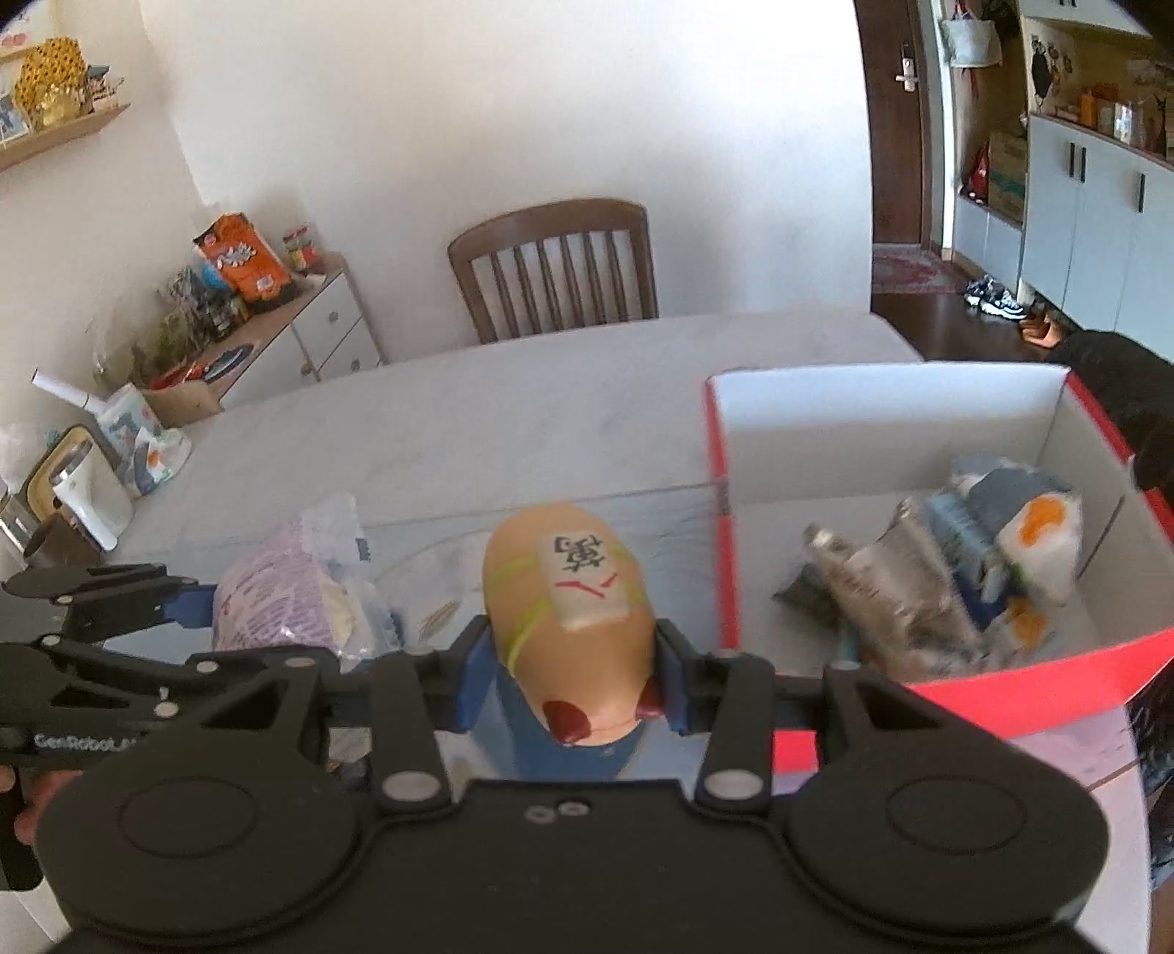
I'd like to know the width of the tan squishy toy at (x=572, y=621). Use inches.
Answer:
1.5 in or so.
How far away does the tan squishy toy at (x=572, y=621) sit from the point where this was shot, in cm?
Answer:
The camera is 11.8 cm from the tan squishy toy at (x=572, y=621).
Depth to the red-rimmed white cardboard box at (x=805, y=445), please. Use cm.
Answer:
Roughly 34.7 cm.
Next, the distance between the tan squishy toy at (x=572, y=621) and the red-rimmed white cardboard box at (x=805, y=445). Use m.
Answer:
Approximately 0.285 m.
